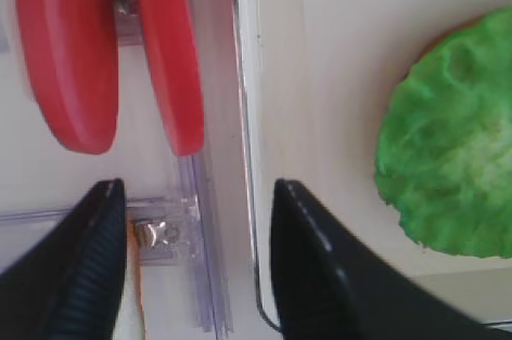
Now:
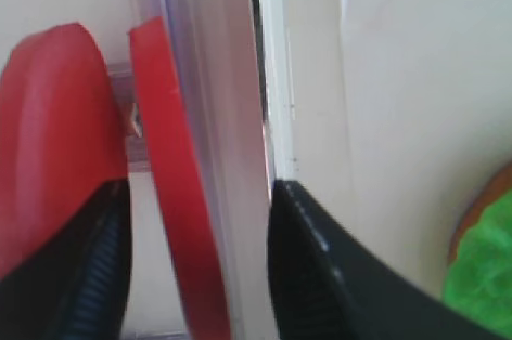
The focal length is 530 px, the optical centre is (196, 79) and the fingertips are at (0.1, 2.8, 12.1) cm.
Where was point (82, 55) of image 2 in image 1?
out of view
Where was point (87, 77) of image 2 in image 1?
out of view
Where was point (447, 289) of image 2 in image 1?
[380, 140]
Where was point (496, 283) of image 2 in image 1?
[421, 133]
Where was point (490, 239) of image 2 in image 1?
[416, 92]
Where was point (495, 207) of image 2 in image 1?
[419, 64]
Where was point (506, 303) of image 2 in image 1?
[430, 151]
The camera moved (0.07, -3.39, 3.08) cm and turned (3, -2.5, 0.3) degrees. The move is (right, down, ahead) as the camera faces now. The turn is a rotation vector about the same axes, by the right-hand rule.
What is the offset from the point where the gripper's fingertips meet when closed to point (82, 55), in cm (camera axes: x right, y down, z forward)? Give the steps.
Match in image 1: out of view, so can't triangulate
Depth by eye ≈ 13.6 cm
Right of the camera = (x - centre x) × depth / focal length = (82 - 196) × 13.6 / 530 = -2.9 cm
Down from the camera = (y - centre y) × depth / focal length = (55 - 79) × 13.6 / 530 = -0.6 cm
Offset = (right, down, depth) - fingertips = (-2.9, -0.6, 13.6) - (0.1, 2.8, 12.1) = (-3.0, -3.4, 1.5) cm
Between the fingers? no
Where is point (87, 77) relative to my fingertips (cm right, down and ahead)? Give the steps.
Match in image 1: out of view, so can't triangulate
Depth by eye ≈ 13.9 cm
Right of the camera = (x - centre x) × depth / focal length = (87 - 196) × 13.9 / 530 = -2.9 cm
Down from the camera = (y - centre y) × depth / focal length = (77 - 79) × 13.9 / 530 = -0.1 cm
Offset = (right, down, depth) - fingertips = (-2.9, -0.1, 13.9) - (0.1, 2.8, 12.1) = (-3.0, -2.9, 1.8) cm
Between the fingers? no
